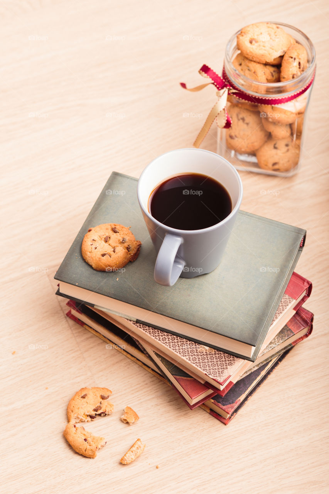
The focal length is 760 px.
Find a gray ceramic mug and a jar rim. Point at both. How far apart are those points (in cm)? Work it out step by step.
Gray ceramic mug: at (188, 241), depth ~ 63.2 cm
Jar rim: at (272, 86), depth ~ 74.6 cm
Offset in the image plane ~ 17.6 cm
Depth offset = 74.6 - 63.2 = 11.4 cm
Total distance = sqrt(offset in the image plane**2 + depth offset**2) = sqrt(17.6**2 + 11.4**2) = 21.0 cm
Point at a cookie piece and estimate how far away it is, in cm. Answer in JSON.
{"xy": [109, 247], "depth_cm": 69.8}
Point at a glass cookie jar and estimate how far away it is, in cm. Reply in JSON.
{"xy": [265, 114], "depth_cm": 77.5}
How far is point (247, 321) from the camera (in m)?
0.666
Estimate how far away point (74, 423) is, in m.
0.693
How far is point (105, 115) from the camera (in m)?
0.890
